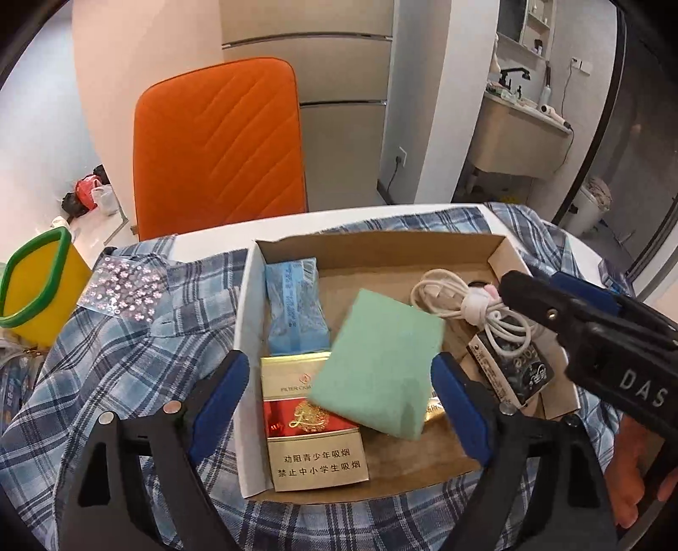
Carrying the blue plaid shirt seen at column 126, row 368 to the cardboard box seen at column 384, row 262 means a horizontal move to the right in the frame.
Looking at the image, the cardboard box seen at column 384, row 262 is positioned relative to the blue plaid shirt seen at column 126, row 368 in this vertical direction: up.
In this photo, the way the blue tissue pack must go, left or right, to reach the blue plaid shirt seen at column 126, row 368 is left.
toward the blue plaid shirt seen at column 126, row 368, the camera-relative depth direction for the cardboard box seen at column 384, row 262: closer
